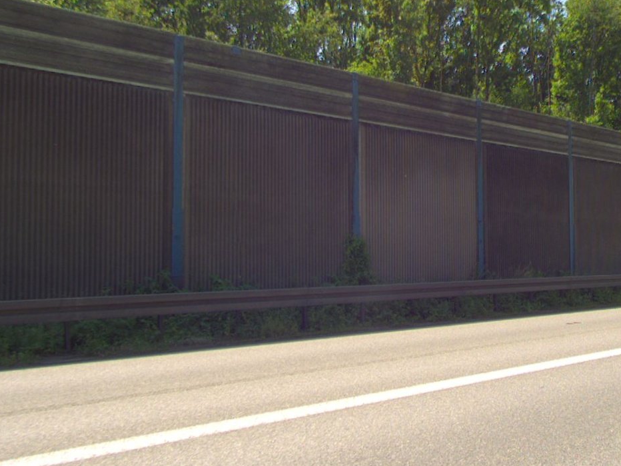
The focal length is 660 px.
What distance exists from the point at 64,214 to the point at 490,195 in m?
10.2

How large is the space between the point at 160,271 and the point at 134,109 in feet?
8.65

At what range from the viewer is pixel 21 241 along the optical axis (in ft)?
33.9

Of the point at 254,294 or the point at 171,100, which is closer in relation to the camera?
the point at 254,294

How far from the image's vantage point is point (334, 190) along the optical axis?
13.7 metres

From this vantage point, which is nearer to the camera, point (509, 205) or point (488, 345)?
point (488, 345)

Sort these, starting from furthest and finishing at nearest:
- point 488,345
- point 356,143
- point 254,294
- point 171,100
point 356,143 > point 171,100 > point 254,294 > point 488,345

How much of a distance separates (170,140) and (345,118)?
3927mm

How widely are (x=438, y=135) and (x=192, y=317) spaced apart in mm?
7665

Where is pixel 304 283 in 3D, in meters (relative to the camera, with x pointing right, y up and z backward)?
(-0.10, -0.96, -13.12)

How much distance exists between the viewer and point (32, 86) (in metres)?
10.5

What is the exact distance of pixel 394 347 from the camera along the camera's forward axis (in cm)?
944

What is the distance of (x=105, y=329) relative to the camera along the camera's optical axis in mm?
9832

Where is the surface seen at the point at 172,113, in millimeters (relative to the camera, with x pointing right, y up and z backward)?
(-2376, 2005, -11802)

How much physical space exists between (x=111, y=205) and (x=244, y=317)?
9.17 ft

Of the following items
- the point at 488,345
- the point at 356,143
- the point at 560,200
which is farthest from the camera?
the point at 560,200

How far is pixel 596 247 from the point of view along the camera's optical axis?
62.5 feet

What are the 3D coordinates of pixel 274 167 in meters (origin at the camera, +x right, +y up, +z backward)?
(-0.66, 1.20, -12.84)

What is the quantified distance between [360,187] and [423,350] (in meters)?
5.63

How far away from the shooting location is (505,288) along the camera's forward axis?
14505 millimetres

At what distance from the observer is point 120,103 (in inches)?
444

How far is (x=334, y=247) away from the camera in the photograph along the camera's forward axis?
44.6 ft

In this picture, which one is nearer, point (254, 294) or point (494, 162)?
point (254, 294)
